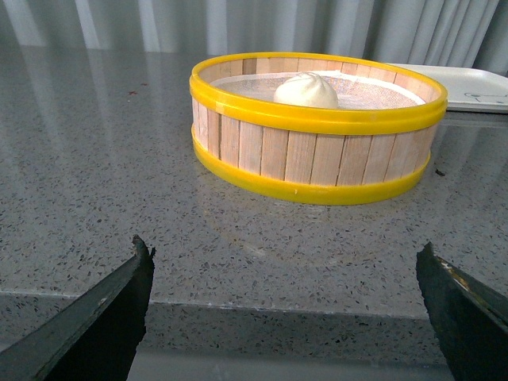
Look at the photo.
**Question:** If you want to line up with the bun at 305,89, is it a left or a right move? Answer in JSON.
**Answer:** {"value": "right"}

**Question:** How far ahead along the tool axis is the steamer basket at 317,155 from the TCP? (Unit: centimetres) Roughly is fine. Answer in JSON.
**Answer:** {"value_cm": 11}

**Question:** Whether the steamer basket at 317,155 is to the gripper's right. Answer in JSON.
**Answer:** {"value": true}

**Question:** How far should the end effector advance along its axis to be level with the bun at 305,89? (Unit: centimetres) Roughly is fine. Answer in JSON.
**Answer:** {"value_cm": 20}

